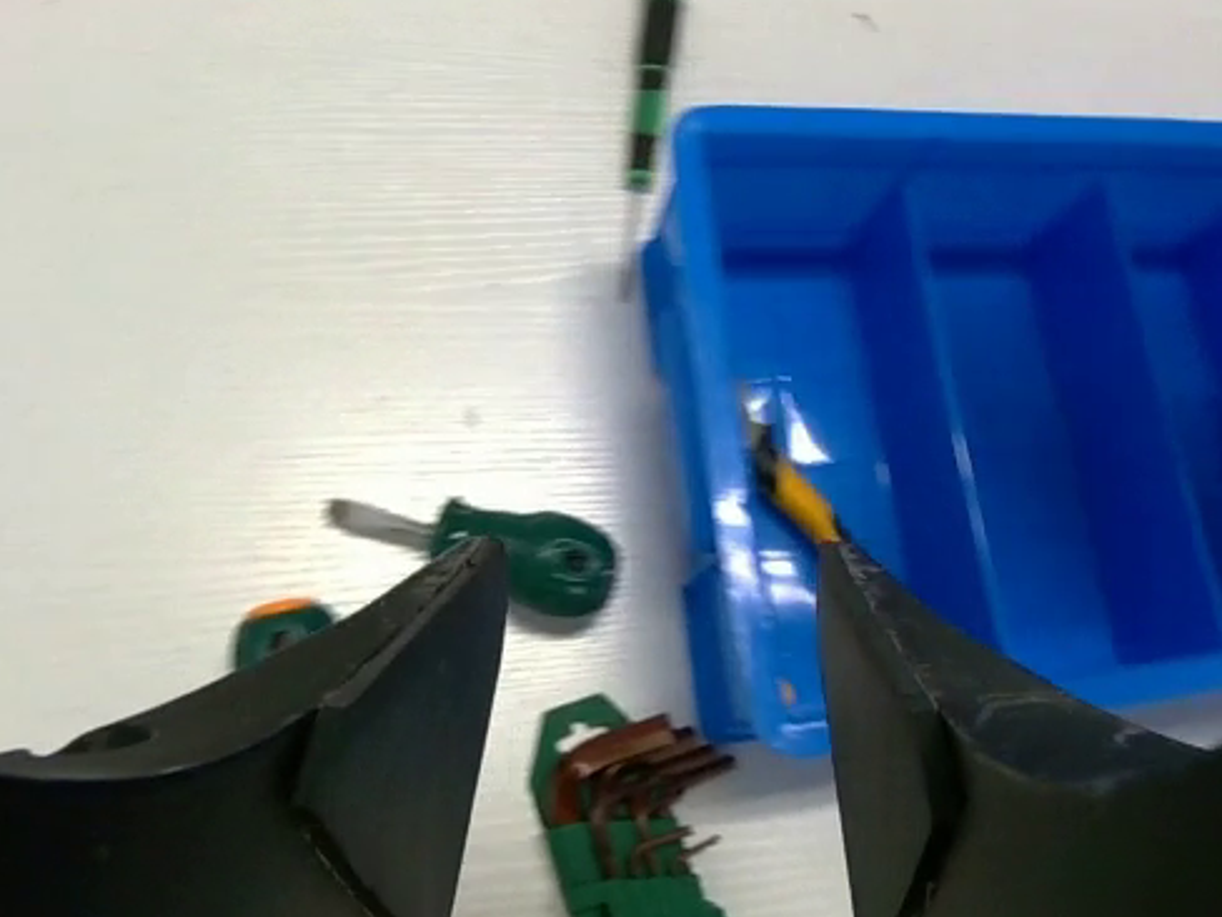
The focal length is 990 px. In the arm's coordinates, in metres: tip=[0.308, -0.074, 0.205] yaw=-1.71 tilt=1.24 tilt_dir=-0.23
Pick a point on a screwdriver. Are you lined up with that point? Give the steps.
Screwdriver: at (557, 554)
Going straight down, the gripper lands at: (530, 691)
Error right in the image ≈ 0.003 m
Error up in the image ≈ 0.040 m
Image right, in the arm's axes = (cos(yaw), sin(yaw)) = (cos(-1.71), sin(-1.71)) = (-0.139, -0.990)
Image up, in the arm's axes = (-sin(yaw), cos(yaw)) = (0.990, -0.139)
Move = error right × image right + error up × image up = 0.003 × (-0.139, -0.990) + 0.040 × (0.990, -0.139) = (0.039, -0.009) m
New position = tip + move = (0.308, -0.074) + (0.039, -0.009) = (0.347, -0.083) m
Distance to move = √(0.039² + (-0.009)²) = 0.040 m
Lined up (within 0.02 m)? 0.040 ≥ 0.02, so no
